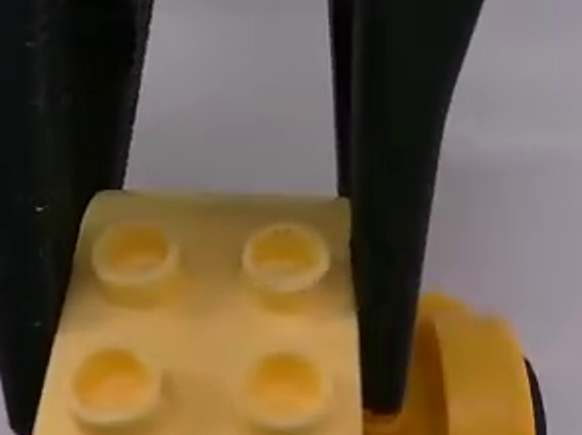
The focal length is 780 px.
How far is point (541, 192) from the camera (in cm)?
16.7
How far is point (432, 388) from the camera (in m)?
0.101
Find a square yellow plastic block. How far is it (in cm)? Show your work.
Position in the image: (200, 402)
Opposite edges: (48, 368), (357, 368)
Size in the image = 357 - 48 = 309 px
Physical size ≈ 3.2 cm
Depth = focal length × physical size / size in the image = 780 × 3.2 / 309 = 8.1 cm
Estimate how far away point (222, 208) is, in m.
0.092
